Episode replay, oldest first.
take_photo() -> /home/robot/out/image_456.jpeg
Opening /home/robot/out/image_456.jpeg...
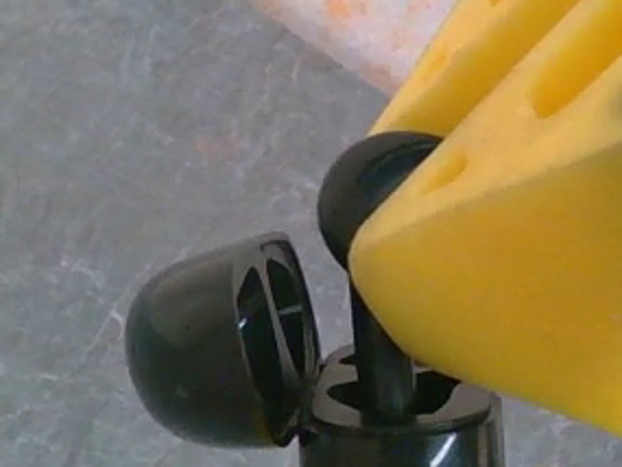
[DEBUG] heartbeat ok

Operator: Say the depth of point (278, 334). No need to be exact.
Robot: That's 9 cm.
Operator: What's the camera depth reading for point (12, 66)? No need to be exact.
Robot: Roughly 61 cm from the viewpoint.
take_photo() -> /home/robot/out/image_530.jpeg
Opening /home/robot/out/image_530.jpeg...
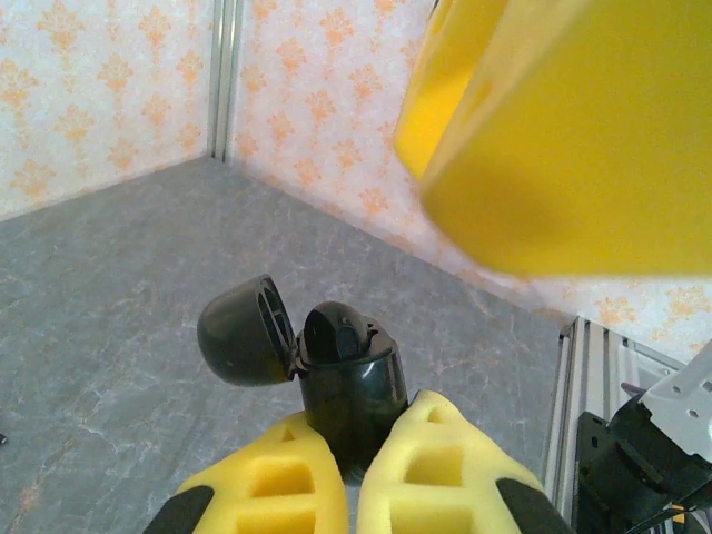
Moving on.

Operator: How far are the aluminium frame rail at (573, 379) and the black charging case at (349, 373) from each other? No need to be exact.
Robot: About 59 cm, straight-line.
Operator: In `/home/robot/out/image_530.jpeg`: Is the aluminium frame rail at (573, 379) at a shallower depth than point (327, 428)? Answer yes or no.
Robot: No.
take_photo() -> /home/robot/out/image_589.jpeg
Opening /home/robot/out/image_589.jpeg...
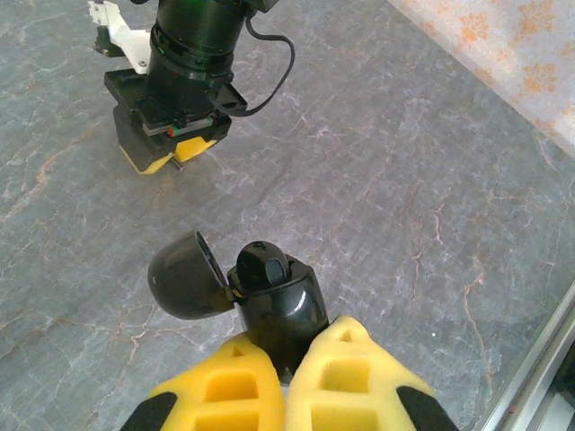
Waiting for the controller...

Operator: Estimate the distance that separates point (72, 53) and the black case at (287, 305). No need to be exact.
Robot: approx 47 cm
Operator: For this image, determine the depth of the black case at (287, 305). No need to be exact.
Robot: I'd estimate 8 cm.
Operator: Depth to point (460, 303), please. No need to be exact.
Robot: Its depth is about 38 cm.
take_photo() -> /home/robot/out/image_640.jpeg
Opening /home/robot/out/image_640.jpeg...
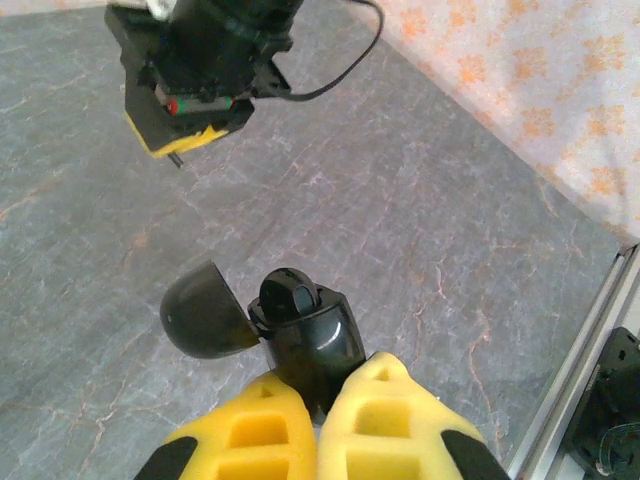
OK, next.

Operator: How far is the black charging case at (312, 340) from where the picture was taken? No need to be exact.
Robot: The depth is 8 cm.
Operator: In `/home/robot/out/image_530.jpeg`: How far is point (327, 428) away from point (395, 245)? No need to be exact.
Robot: That's roughly 73 cm.
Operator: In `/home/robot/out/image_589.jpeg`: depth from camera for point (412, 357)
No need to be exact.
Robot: It's about 33 cm away.
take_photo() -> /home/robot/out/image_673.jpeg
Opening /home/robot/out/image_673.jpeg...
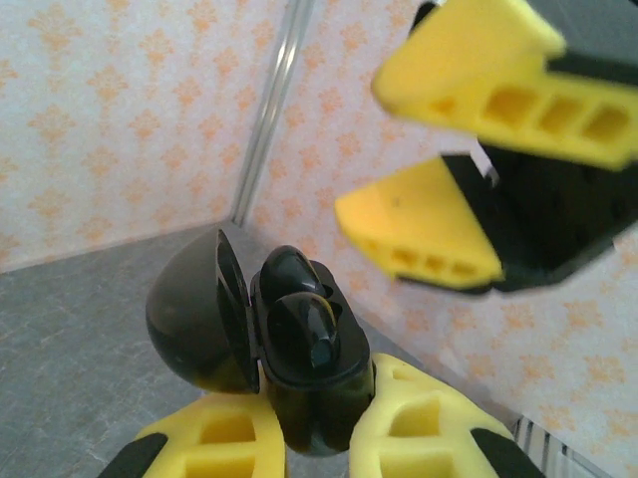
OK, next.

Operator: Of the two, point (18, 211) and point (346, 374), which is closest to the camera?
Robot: point (346, 374)
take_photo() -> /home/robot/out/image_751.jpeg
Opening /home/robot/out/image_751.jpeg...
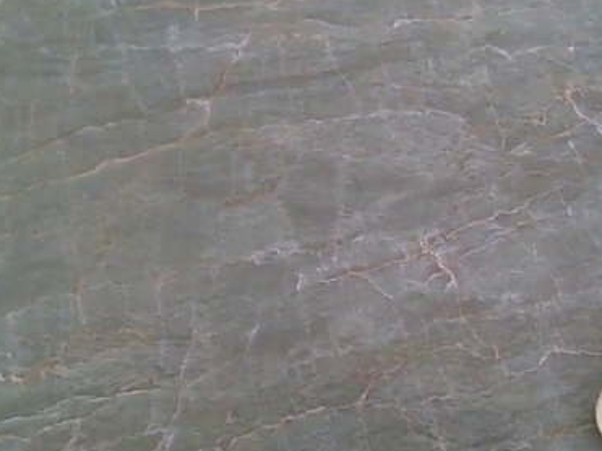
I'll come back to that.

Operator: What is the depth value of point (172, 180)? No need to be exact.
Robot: Its depth is about 24 cm.
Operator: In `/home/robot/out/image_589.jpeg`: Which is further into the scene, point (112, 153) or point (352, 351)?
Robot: Point (112, 153), by depth.
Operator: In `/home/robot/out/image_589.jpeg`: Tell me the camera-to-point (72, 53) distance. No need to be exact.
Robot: I'd say 41 cm.
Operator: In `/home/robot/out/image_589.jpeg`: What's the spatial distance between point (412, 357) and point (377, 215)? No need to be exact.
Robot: roughly 15 cm
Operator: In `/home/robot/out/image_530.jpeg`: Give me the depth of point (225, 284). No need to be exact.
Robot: Depth: 56 cm.
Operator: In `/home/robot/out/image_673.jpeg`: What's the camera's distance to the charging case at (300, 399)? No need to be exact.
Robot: 7 cm.
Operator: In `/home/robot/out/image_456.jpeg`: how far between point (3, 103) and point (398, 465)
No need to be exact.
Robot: Somewhere around 55 cm.
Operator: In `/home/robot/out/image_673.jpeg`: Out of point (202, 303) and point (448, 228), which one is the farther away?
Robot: Point (448, 228) is farther.
